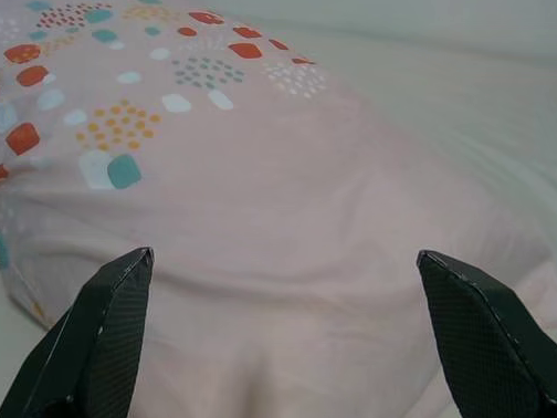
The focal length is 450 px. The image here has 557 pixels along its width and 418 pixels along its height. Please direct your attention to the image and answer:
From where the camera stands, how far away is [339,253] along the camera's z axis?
0.888 feet

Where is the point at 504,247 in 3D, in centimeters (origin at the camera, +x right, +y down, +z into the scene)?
(16.8, 2.8, 34.5)

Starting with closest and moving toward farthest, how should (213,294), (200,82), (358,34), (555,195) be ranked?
(213,294), (200,82), (555,195), (358,34)

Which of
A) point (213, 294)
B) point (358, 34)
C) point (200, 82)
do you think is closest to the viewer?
point (213, 294)

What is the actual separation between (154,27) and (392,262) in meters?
0.29

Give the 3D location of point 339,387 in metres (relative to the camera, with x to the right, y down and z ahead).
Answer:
(0.032, 0.094, 0.239)

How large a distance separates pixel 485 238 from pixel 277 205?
15.8 cm

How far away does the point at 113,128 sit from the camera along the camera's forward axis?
0.30 m

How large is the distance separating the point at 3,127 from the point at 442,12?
2.583 feet

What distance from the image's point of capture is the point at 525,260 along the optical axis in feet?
1.23

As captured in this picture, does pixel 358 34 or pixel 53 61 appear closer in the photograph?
pixel 53 61

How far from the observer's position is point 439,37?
0.87 m

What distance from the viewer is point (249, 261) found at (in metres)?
0.26

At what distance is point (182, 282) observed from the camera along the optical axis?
0.24 metres

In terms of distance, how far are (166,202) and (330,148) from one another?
127 mm

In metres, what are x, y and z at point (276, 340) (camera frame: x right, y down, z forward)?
(-0.001, 0.069, 0.237)

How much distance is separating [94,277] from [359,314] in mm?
190

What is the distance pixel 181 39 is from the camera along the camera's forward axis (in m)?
0.38

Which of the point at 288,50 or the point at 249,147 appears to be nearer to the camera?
the point at 249,147

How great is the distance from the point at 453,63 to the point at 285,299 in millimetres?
754

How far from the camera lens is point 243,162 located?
296mm

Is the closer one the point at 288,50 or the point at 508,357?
the point at 508,357

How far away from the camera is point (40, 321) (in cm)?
33.8
